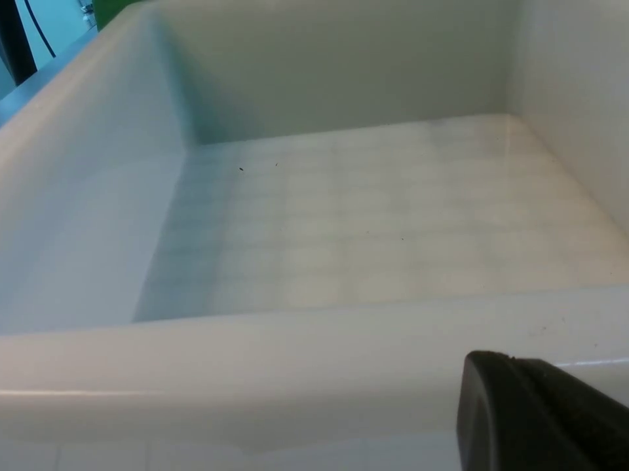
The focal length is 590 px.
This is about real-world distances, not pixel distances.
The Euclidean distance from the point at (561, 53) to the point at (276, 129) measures 267 millimetres.
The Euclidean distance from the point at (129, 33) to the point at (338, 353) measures 420 millimetres.
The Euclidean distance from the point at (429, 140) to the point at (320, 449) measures 455 millimetres.
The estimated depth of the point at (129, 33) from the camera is 474 millimetres.
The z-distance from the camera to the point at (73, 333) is 145 millimetres.
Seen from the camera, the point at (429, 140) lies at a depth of 559 millimetres.
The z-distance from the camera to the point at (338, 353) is 132 millimetres.
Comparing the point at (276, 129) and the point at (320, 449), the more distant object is the point at (276, 129).
